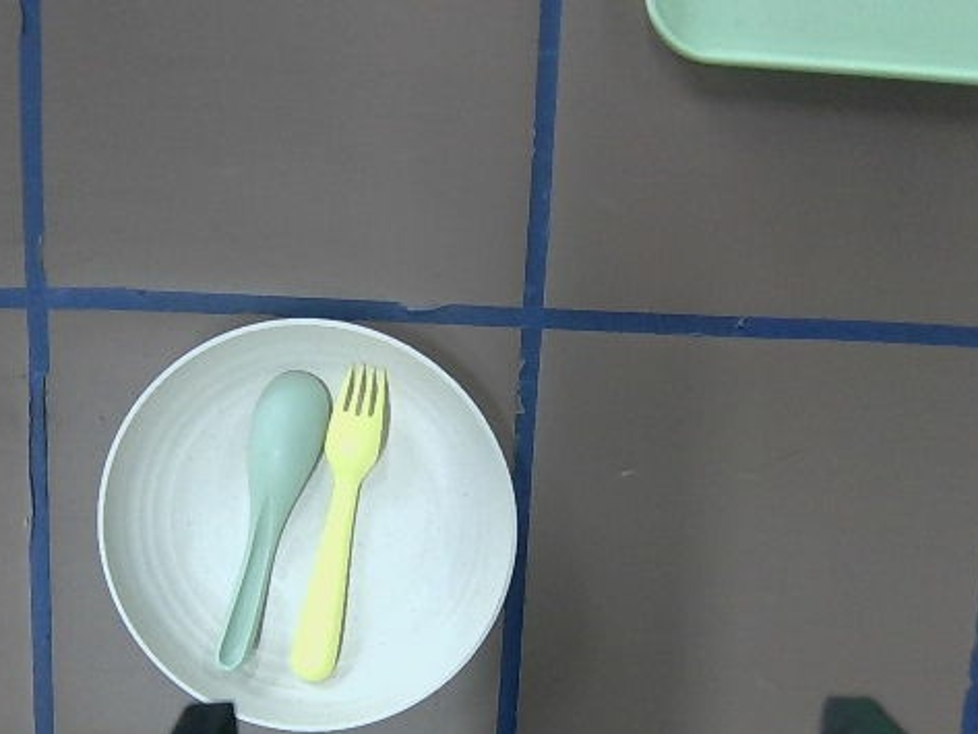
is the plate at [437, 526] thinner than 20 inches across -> Yes.
